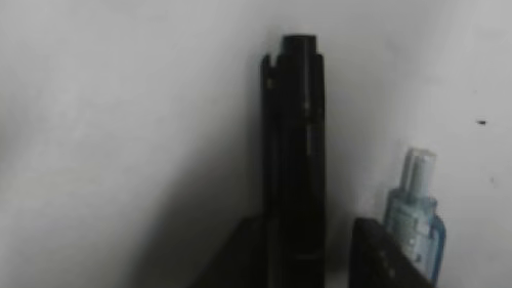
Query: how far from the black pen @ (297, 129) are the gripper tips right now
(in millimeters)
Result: 35 mm
